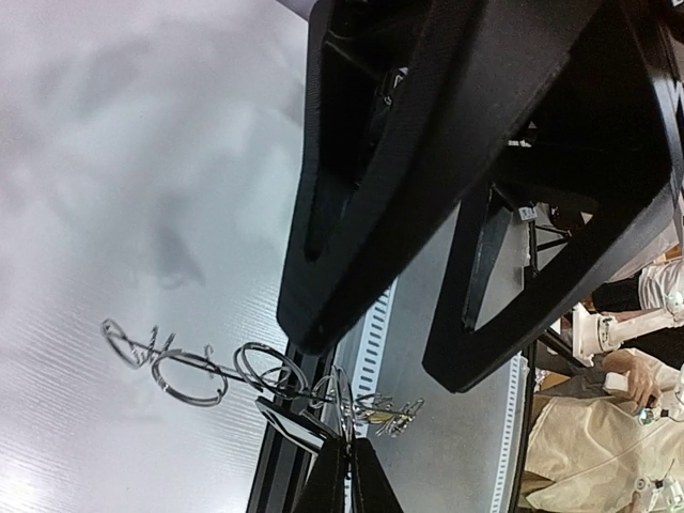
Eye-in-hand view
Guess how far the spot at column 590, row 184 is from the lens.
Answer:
approximately 7.4 centimeters
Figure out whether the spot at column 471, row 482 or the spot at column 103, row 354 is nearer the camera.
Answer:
the spot at column 103, row 354
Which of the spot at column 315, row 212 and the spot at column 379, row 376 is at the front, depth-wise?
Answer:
the spot at column 315, row 212
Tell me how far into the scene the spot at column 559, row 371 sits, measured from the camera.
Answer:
approximately 80.0 centimeters
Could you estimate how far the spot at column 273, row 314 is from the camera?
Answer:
approximately 36.7 centimeters
